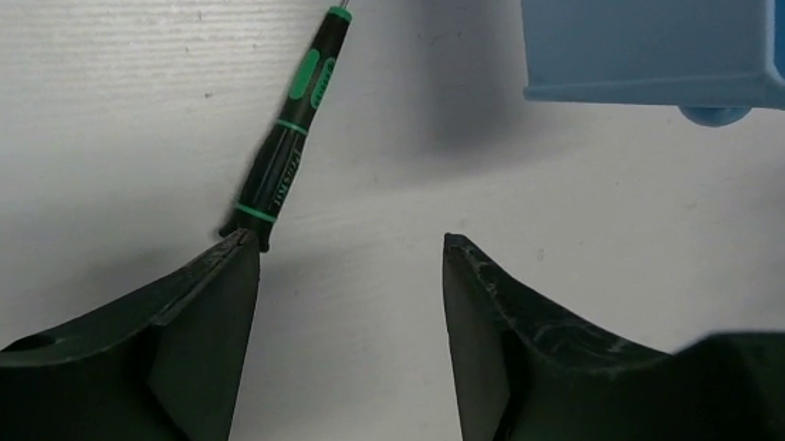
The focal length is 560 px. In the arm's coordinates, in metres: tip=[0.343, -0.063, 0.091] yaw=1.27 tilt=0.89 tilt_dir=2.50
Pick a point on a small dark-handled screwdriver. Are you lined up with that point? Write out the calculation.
Small dark-handled screwdriver: pixel (276, 165)
Where the gripper would land if lowered vertically: (282, 212)
Offset right in the image ~ -0.003 m
Offset up in the image ~ 0.019 m
Image right, in the arm's axes = (cos(yaw), sin(yaw)) = (cos(1.27), sin(1.27)) = (0.296, 0.955)
Image up, in the arm's axes = (-sin(yaw), cos(yaw)) = (-0.955, 0.296)
Move = offset right * image right + offset up * image up = -0.003 * (0.296, 0.955) + 0.019 * (-0.955, 0.296) = (-0.019, 0.003) m
Target = tip + move = (0.343, -0.063) + (-0.019, 0.003) = (0.324, -0.060) m
Distance to move = sqrt((-0.019)**2 + 0.003**2) = 0.019 m
Lined up (within 0.02 m)? 0.019 < 0.02, so yes
